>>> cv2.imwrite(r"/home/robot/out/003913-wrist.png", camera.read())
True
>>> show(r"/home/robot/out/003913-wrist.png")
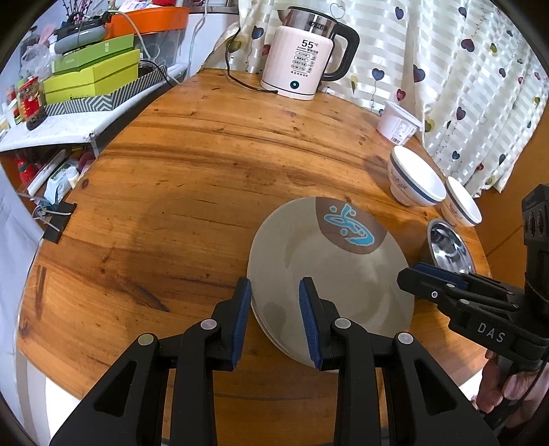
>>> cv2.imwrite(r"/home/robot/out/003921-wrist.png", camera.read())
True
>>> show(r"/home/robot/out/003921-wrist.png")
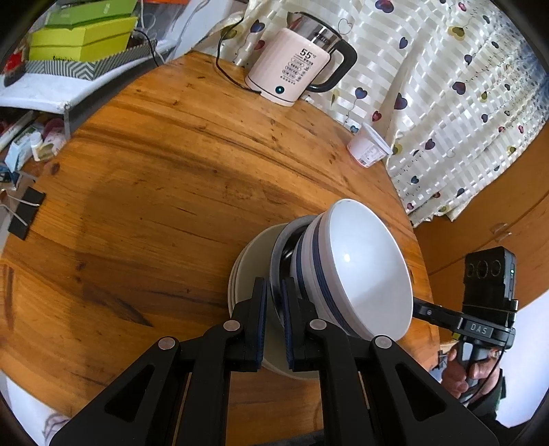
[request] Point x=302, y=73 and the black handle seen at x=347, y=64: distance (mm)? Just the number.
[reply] 144
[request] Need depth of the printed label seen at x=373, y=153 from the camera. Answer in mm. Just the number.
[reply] 477
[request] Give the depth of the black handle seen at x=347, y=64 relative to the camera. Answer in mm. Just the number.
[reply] 388
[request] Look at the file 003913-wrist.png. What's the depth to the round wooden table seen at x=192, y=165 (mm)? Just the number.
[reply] 222
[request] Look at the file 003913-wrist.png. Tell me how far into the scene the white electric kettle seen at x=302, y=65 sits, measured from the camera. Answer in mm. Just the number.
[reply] 361
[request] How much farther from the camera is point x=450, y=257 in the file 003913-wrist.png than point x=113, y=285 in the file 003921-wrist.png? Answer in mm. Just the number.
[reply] 108
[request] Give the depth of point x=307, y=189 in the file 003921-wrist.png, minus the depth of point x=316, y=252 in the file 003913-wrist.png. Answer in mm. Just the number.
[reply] 145
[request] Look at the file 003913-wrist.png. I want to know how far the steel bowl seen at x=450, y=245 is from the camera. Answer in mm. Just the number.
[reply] 233
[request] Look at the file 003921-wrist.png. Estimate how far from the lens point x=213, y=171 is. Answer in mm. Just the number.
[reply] 231
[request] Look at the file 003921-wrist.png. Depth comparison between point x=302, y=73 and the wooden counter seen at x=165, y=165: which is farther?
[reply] point x=302, y=73
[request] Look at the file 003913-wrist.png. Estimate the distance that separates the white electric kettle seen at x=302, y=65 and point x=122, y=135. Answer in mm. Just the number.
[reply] 389
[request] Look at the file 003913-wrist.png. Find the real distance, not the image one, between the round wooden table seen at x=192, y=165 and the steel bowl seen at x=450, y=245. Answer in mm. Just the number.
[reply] 370
